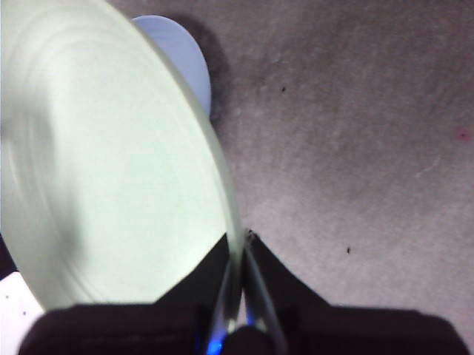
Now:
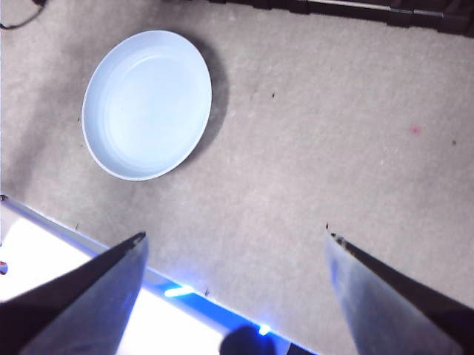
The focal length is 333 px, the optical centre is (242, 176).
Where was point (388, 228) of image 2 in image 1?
[423, 258]
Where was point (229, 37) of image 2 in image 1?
[231, 17]
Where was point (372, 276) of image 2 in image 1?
on the gripper
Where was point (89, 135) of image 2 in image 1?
hidden
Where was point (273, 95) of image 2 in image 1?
[283, 89]
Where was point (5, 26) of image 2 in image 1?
hidden
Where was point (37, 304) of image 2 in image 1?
on the gripper
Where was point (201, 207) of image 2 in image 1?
hidden
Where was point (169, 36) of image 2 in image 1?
[162, 22]
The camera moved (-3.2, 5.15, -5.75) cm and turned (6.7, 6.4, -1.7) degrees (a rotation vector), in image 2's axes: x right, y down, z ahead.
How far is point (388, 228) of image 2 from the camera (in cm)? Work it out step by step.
In image 1: (423, 258)
Lens distortion: small
Without the rotation = (423, 258) rotated by (-6.7, -6.4, 1.7) degrees = (380, 300)
Parallax in y = 300 − 228 = 72 px
Pixels from centre = 300 − 176 = 124 px
Depth = (focal length × move down − pixels from centre × move ahead) / parallax = (333 × 5.15 − 124 × (-5.75)) / 72 = (1714.95 − (-713)) / 72 = 2427.95 / 72 = 33.7 cm
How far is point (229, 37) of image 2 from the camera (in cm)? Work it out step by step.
In image 1: (231, 17)
Lens distortion: small
Without the rotation = (231, 17) rotated by (-6.7, -6.4, 1.7) degrees = (199, 61)
Parallax in x = 199 − 229 = -30 px
Pixels from centre = 199 − 242 = -43 px
Depth = (focal length × move right − pixels from centre × move ahead) / parallax = (333 × (-3.2) − (-43) × (-5.75)) / (-30) = (-1065.6 − 247.25) / (-30) = -1312.85 / (-30) = 43.8 cm
